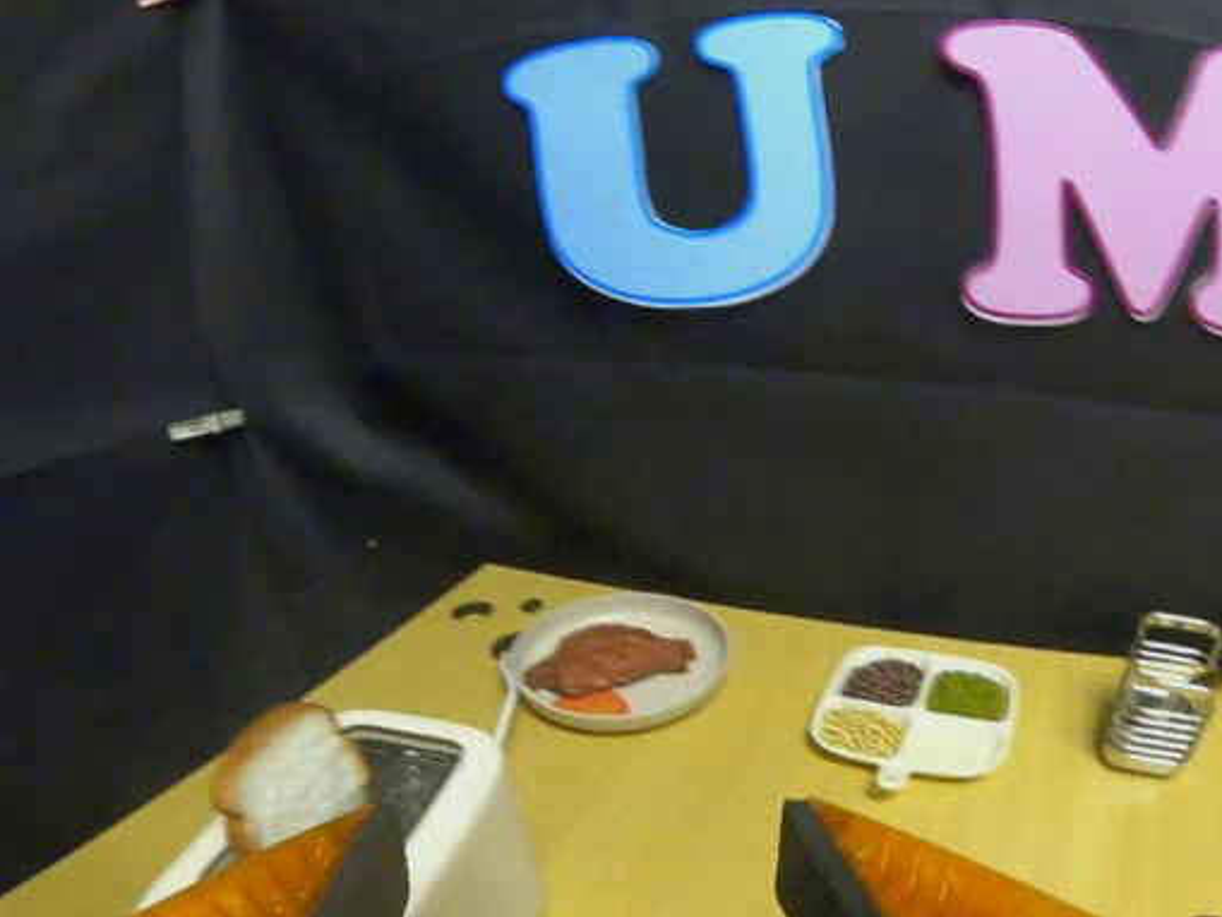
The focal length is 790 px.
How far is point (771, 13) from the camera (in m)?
0.557
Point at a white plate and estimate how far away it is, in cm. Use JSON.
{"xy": [663, 697], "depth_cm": 65.8}
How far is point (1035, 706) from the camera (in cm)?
56.1
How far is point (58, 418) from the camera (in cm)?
74.2
